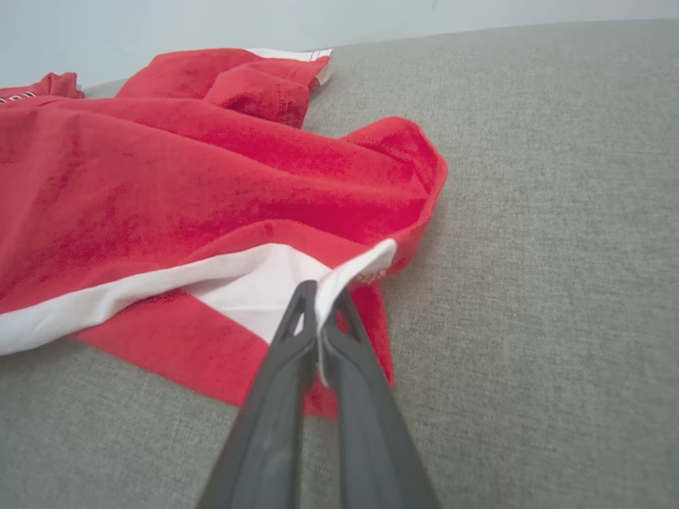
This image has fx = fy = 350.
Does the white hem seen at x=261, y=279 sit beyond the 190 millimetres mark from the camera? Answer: no
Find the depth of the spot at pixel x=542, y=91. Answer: 198 millimetres
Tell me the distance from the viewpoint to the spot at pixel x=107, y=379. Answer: 137 millimetres
